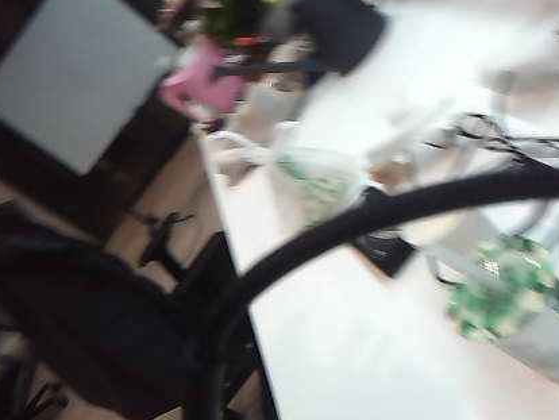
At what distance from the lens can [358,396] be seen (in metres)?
0.671

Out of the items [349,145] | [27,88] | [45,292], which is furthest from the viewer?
[27,88]

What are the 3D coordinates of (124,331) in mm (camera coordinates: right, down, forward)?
(-421, 331, 1651)

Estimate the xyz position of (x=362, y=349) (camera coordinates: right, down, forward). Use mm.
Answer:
(96, 162, 713)

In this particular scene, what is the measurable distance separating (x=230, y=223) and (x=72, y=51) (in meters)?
2.972

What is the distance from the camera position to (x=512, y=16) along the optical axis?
2.931 ft

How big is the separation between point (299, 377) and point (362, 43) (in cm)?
71.3

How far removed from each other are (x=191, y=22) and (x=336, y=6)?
1.300 metres

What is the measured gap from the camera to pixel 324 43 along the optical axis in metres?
1.241

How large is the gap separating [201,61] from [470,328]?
1343 mm

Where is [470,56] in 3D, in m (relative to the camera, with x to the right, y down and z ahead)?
(0.281, -0.226, 0.923)

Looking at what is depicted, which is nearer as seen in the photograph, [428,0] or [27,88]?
[428,0]

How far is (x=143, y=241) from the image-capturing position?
4631mm

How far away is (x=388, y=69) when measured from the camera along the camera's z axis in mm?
1131

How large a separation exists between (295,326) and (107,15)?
11.315 ft

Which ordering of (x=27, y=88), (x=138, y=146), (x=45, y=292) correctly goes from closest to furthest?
(x=45, y=292), (x=27, y=88), (x=138, y=146)

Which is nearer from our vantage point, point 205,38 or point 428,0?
point 428,0

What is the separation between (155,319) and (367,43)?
93.8cm

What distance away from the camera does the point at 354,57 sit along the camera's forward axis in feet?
4.065

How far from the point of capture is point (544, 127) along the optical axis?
0.695 meters

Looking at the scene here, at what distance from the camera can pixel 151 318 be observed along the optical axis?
168.4cm

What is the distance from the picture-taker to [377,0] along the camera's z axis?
139.2 centimetres

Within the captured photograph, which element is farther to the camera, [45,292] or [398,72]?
[45,292]
